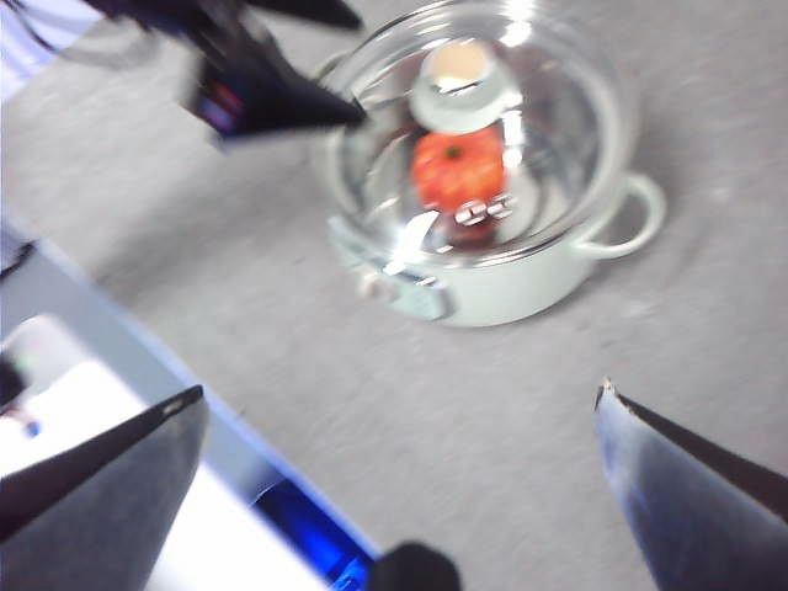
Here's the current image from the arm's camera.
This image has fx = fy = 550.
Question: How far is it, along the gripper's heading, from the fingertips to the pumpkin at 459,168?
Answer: ~335 mm

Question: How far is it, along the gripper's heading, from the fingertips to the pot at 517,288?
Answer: ~272 mm

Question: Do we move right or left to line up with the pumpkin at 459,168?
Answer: right

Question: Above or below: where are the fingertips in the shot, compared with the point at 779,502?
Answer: above

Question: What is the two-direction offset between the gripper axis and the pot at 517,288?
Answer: 86 mm right / 74 mm down

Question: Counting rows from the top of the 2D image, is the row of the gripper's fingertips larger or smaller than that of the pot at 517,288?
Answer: larger

